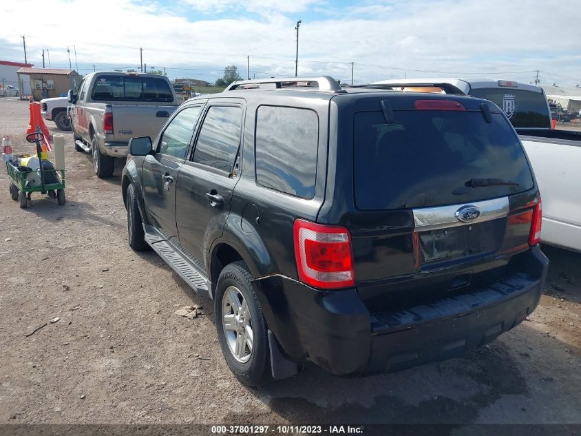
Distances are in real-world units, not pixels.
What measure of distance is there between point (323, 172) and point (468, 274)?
43.8 inches

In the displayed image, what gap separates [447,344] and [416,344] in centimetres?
23

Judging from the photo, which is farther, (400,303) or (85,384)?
(85,384)

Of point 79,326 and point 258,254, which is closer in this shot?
point 258,254

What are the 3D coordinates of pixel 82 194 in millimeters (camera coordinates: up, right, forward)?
(419, -3729, 8661)

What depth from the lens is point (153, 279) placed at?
497cm

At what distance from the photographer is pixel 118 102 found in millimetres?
10903

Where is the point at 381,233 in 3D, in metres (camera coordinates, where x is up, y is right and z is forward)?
(-0.08, 0.47, 2.49)

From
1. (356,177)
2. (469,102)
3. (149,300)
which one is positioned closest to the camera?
(356,177)

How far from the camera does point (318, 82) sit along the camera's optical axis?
3217 millimetres

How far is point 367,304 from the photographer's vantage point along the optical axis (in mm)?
2573

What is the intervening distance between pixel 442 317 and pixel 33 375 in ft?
8.99

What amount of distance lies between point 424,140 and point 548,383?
2011 mm

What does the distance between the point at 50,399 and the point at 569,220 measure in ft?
15.1

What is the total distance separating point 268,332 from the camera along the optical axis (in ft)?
9.38

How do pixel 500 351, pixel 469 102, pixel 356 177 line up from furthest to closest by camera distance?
pixel 500 351 > pixel 469 102 > pixel 356 177

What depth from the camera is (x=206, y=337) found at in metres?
3.88

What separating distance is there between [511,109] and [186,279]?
5540mm

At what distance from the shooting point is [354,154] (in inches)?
98.4

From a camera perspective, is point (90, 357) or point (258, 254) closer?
point (258, 254)

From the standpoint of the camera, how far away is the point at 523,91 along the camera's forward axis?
719 centimetres

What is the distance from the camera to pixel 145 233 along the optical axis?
515cm

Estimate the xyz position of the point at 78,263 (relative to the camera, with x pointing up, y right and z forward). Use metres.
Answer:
(-0.50, -2.34, 5.35)
